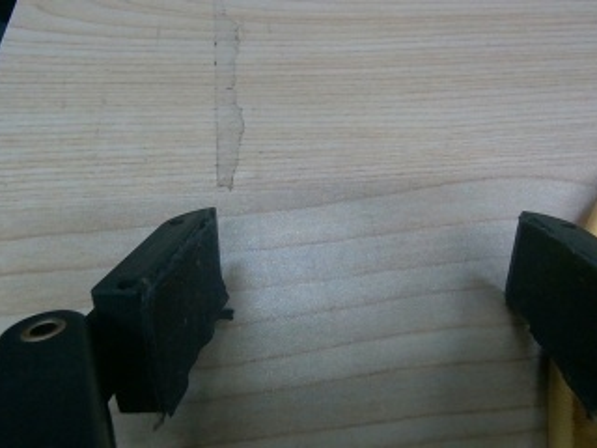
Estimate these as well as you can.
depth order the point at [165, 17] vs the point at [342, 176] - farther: point at [165, 17]
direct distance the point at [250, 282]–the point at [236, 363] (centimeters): 2.2
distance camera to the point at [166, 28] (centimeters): 15.5
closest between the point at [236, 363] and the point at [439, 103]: point at [236, 363]
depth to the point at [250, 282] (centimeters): 11.8
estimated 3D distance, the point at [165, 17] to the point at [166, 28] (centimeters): 0.6
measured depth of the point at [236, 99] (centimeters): 14.0
